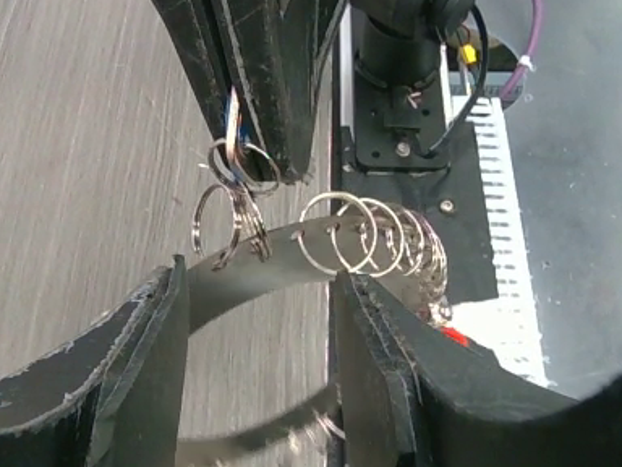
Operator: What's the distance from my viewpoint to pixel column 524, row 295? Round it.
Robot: Approx. 0.44 m
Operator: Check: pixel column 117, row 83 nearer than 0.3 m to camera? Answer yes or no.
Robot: No
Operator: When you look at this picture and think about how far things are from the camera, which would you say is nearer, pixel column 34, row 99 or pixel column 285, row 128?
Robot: Pixel column 285, row 128
